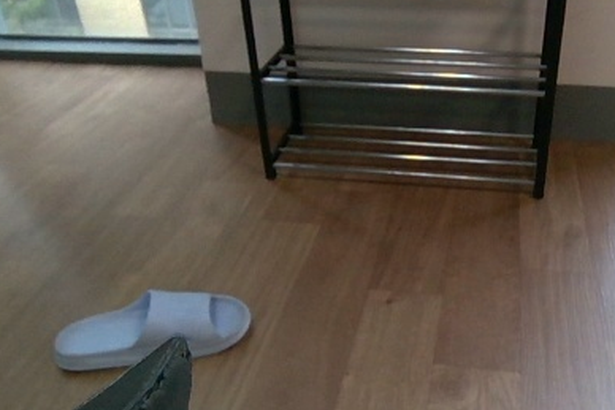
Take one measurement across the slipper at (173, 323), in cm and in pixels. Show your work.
True size ≈ 24.1 cm
Edge pixels: (56, 338), (250, 314)
Size in pixels = sqrt((250 - 56)^2 + (338 - 314)^2) = 195 px
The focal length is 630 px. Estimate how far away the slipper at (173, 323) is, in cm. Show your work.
Distance = focal length * true size / size in pixels = 630 * 24.1 / 195 = 77.9 cm
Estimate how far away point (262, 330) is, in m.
0.826
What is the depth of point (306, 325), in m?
0.834
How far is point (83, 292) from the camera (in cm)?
89.6
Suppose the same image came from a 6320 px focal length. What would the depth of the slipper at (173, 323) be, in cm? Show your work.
Distance = focal length * true size / size in pixels = 6320 * 24.1 / 195 = 781.1 cm
